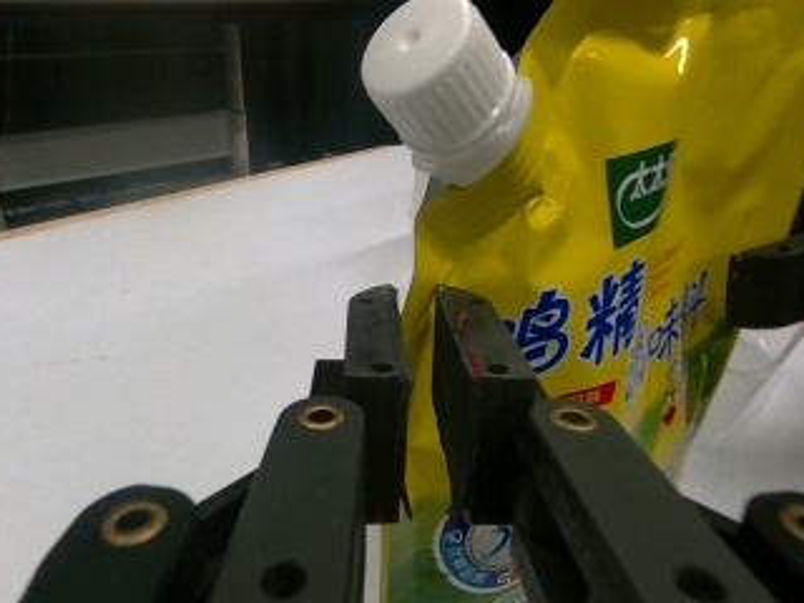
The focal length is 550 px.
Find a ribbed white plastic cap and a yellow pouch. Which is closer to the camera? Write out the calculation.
Ribbed white plastic cap: pixel (445, 86), depth ≈ 9.0 cm
Yellow pouch: pixel (651, 174), depth ≈ 12.3 cm
Comparison: 9.0 < 12.3
Closer to the camera: ribbed white plastic cap
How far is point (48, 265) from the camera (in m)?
0.383
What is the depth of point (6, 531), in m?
0.215
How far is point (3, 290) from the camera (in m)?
0.355
